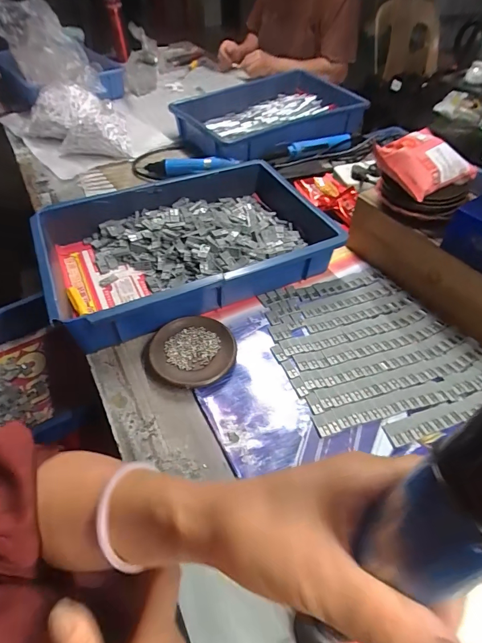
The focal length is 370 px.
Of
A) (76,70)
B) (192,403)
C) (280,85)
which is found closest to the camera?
(192,403)

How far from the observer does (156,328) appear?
52.4 centimetres

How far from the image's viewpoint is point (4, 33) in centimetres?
125.1

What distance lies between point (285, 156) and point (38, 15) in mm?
1022

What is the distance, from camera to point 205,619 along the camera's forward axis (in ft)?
1.007

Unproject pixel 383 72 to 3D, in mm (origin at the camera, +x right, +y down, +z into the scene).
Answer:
(688, -1198, 1762)

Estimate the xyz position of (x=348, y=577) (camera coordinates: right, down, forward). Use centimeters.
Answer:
(4.1, 9.7, 13.9)

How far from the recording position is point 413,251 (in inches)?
21.86

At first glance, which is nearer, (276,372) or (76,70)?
(276,372)

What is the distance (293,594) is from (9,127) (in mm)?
1317

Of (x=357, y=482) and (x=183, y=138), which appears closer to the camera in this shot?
(x=357, y=482)

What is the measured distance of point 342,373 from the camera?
1.587 ft

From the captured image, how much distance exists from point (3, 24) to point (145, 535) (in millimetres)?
1689

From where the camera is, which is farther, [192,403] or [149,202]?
[149,202]

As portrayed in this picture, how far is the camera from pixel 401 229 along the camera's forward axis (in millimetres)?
551

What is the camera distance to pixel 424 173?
1.546 ft

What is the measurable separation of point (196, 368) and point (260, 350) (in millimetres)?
95

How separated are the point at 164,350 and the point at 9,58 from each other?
1400mm

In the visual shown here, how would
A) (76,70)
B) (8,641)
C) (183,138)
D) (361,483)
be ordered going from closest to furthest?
(361,483) < (8,641) < (183,138) < (76,70)

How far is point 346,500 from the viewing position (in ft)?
0.524

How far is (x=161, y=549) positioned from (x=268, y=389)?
284 mm

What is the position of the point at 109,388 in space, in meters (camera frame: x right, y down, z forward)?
(-0.169, 0.086, 0.470)

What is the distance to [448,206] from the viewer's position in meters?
0.508
